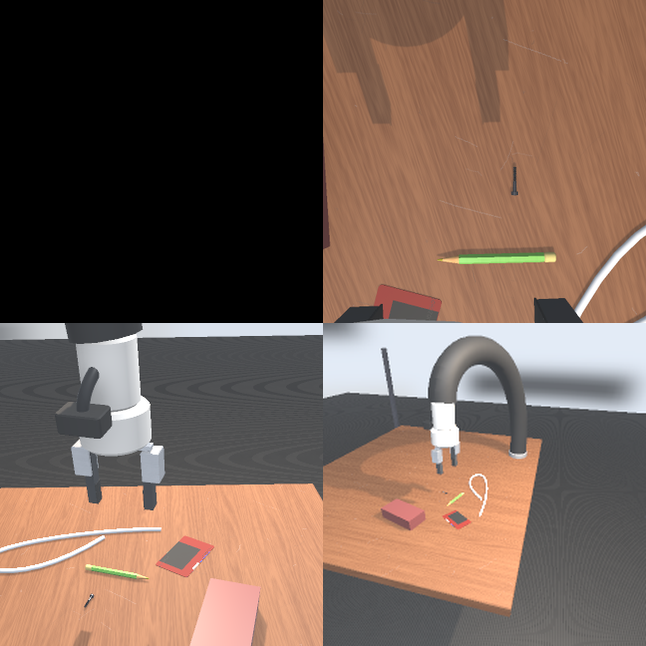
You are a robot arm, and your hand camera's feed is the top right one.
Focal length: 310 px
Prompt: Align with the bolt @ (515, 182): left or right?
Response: right

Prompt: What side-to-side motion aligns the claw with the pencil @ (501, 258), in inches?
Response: right: 1.0

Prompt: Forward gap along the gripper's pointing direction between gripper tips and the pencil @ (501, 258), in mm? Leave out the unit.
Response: 119

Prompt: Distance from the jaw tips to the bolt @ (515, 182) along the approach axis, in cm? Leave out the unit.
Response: 12.0

